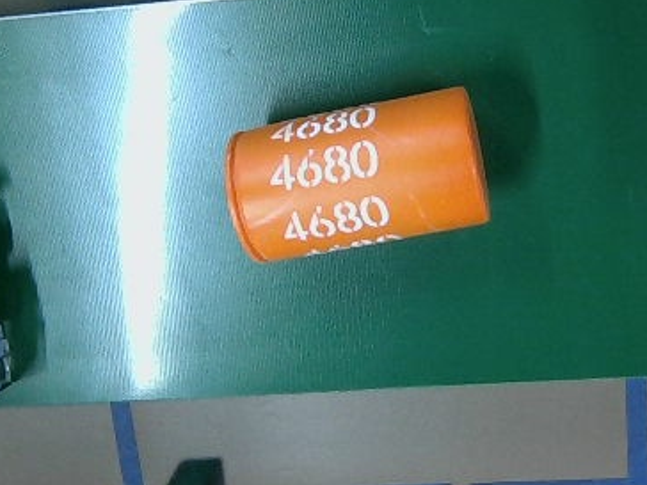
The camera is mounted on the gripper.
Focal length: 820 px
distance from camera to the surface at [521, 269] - 294 millimeters.
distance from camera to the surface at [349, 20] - 282 millimeters.
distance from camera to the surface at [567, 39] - 269 millimeters.
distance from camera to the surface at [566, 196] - 284 millimeters.
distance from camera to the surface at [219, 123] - 302 millimeters.
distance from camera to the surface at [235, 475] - 423 millimeters.
